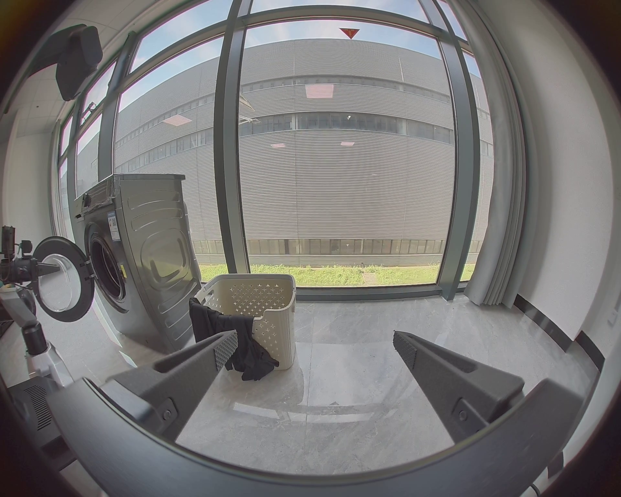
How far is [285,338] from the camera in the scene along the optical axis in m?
0.556

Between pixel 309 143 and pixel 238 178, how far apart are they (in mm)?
479

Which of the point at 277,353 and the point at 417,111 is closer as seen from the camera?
the point at 277,353

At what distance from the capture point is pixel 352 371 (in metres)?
0.610

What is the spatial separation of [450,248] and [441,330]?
1.942 feet

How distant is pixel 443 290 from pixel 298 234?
1157 millimetres

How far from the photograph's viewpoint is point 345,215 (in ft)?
3.292

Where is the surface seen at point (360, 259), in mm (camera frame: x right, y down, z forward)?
(335, 72, 1100)

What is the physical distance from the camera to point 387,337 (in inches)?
30.58

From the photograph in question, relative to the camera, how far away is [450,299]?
996 millimetres

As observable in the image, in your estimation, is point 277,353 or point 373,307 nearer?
point 277,353

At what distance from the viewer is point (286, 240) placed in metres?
1.078

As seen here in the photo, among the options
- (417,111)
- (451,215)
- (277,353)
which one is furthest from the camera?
(451,215)

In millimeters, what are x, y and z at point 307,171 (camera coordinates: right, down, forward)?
(-19, -448, 922)

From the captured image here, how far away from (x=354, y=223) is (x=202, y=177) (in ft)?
3.386

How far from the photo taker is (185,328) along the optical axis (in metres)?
0.709

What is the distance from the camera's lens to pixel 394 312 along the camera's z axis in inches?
37.98

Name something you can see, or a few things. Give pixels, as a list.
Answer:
- curtain (497, 214)
